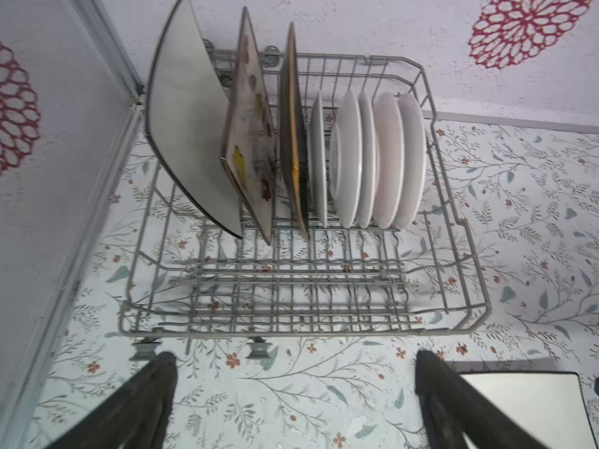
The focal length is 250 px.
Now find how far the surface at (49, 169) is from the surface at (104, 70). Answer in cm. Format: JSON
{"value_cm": 22.4}
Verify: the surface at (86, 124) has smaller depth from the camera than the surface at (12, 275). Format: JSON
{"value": false}
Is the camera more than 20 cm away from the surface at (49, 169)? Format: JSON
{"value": true}
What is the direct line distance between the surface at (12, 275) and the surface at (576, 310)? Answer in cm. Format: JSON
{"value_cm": 84.6}
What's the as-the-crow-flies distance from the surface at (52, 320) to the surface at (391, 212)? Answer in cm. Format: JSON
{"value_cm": 50.2}
